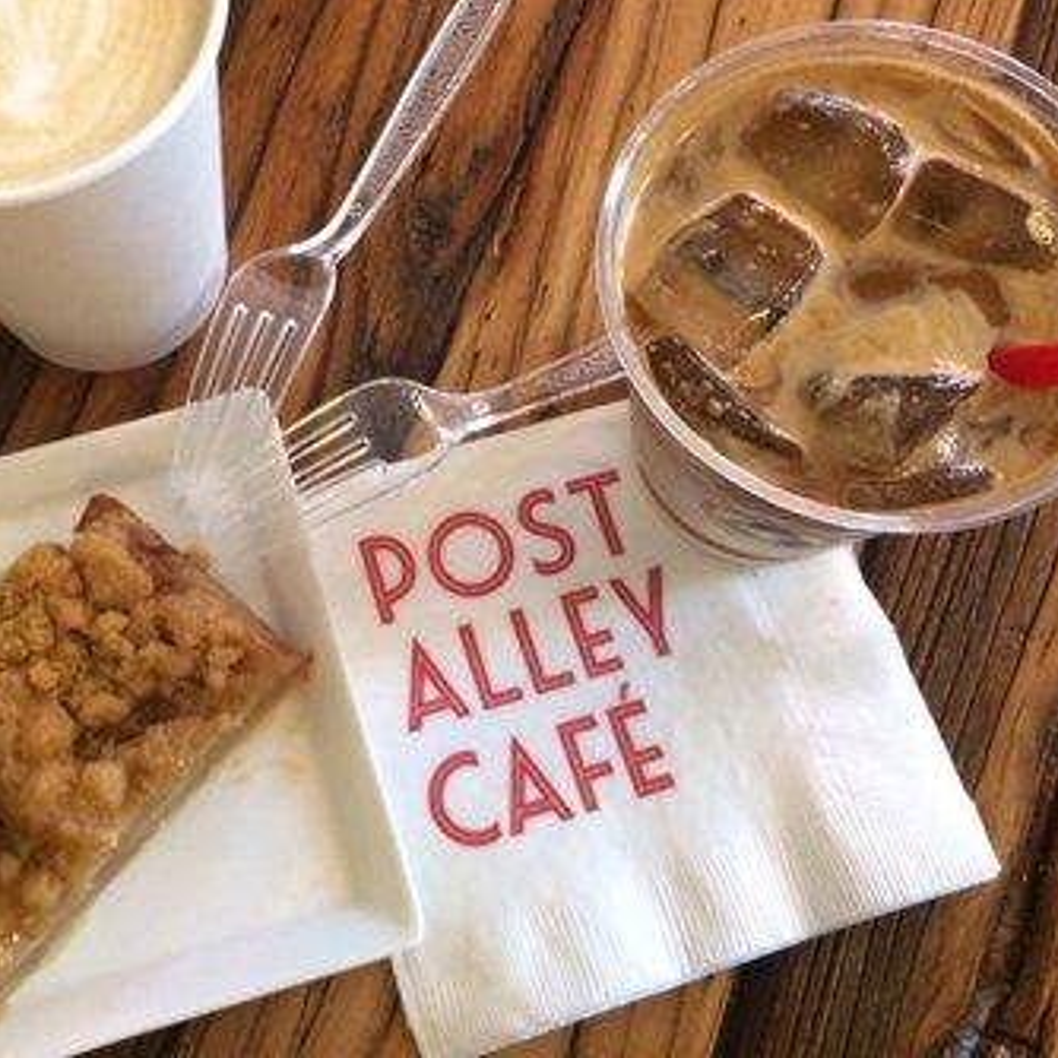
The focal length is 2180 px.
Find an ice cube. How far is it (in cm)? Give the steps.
Pixel: (730, 277)
Edge pixels: (654, 321), (806, 232)
Size in pixels = √((806 - 654)² + (321 - 232)²) = 176 px
True size ≈ 3.2 cm
Depth = focal length · true size / size in pixels = 2180 · 3.2 / 176 = 39.6 cm
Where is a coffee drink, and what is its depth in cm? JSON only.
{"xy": [869, 280], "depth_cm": 39.2}
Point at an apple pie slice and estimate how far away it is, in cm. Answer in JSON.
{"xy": [36, 749], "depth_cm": 40.2}
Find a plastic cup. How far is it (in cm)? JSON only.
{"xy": [745, 492], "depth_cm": 38.1}
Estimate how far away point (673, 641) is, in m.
0.429
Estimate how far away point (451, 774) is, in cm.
42.0
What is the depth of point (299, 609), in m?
0.423
